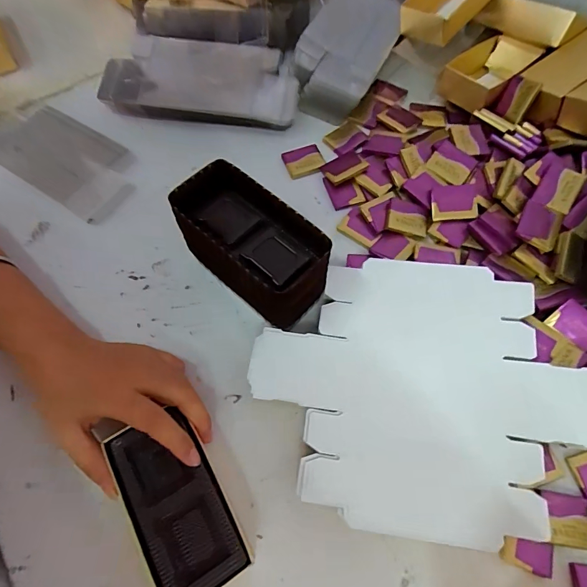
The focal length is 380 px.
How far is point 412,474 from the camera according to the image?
0.259 meters

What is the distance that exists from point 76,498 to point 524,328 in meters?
0.350

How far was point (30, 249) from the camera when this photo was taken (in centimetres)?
36.1

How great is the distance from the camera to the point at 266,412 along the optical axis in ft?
0.988

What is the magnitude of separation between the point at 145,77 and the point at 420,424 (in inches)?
17.53

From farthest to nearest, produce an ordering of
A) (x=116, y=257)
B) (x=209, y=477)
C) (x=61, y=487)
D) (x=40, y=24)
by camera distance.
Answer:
(x=40, y=24), (x=116, y=257), (x=61, y=487), (x=209, y=477)

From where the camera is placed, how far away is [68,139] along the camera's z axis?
0.417m

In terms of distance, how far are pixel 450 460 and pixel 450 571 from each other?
0.073 metres

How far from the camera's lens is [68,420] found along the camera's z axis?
258 millimetres

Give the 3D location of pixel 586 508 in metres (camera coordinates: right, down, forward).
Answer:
(0.206, 0.151, 0.269)

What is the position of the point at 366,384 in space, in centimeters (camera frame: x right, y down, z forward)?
(5.4, 6.8, 28.6)

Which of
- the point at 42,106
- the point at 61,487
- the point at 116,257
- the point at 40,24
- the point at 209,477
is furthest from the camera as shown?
the point at 40,24

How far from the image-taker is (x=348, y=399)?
0.923 ft

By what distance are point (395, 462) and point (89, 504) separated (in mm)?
218

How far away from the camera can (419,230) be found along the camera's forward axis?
356mm

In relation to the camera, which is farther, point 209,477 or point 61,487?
point 61,487

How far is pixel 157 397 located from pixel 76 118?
1.141 feet

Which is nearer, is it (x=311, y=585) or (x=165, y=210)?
(x=311, y=585)

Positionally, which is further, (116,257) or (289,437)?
(116,257)

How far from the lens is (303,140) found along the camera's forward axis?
1.354 ft

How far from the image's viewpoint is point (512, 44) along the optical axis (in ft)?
1.425

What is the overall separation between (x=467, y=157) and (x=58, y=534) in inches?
17.92

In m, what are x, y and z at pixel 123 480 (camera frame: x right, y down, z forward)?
(-0.112, 0.123, 0.252)
